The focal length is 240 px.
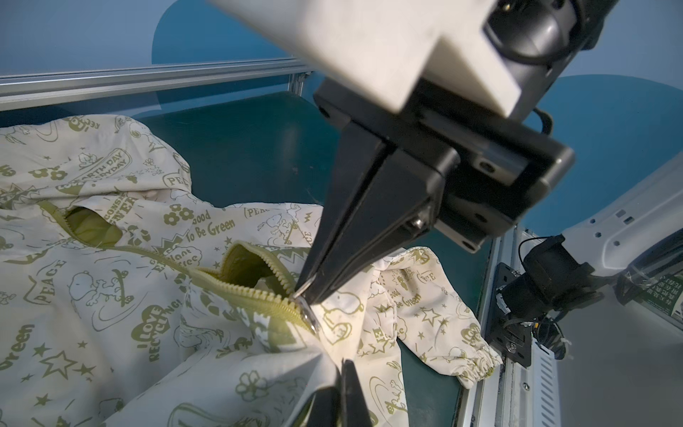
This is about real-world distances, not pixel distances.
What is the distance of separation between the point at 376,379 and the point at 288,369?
0.219 metres

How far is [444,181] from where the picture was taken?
87 mm

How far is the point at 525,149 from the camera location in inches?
3.11

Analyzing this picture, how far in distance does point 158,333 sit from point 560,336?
59.9cm

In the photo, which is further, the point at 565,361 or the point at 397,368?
the point at 565,361

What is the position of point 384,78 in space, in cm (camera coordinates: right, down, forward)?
(1.0, -2.9, 4.7)

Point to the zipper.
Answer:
(240,292)

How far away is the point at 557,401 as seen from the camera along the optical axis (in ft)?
1.142

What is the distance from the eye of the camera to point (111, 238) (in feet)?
0.908

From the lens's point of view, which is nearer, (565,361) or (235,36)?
(565,361)

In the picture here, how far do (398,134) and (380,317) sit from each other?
0.262 metres

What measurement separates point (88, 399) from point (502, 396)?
1.495ft

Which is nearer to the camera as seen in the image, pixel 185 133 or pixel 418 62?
pixel 418 62

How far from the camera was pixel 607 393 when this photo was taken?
38.4 centimetres

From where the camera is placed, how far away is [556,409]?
340mm

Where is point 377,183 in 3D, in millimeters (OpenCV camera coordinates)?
(16, -19, 93)

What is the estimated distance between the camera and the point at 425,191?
8.5cm

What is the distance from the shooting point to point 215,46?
52.8 centimetres
